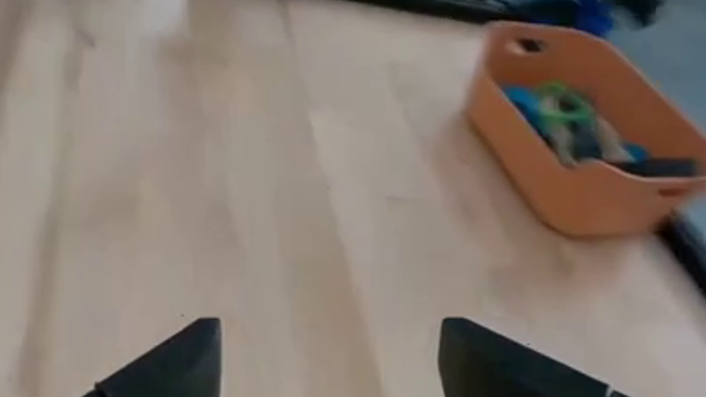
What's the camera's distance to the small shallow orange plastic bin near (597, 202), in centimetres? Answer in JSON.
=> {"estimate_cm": 42.9}
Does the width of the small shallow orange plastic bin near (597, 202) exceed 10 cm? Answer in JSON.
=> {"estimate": true}
